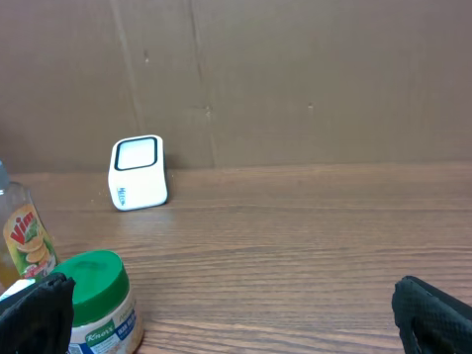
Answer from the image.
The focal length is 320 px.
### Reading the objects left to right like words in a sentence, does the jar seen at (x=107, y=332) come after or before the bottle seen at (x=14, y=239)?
after

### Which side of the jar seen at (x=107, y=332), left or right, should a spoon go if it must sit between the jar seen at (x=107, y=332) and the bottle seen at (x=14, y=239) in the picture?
left

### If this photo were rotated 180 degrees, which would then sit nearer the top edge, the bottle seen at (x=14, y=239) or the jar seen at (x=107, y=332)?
the jar

